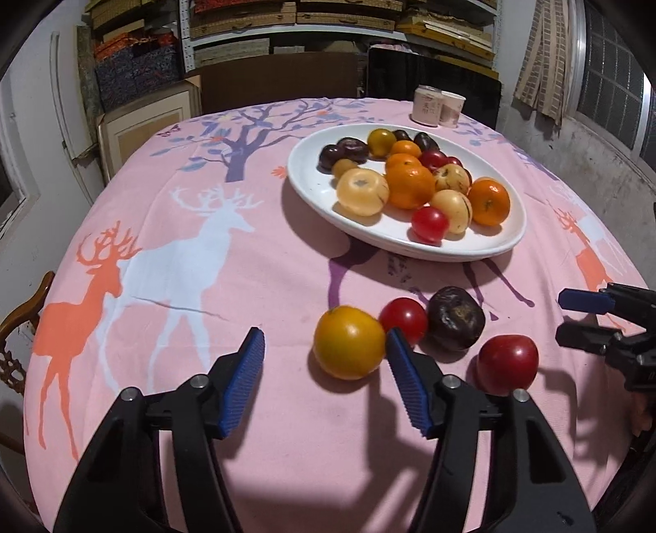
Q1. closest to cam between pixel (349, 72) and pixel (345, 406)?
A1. pixel (345, 406)

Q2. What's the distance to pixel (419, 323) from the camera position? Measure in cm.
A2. approximately 12.9 cm

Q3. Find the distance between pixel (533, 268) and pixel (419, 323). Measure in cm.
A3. approximately 16.9 cm

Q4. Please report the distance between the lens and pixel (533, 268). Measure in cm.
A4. approximately 18.7 cm

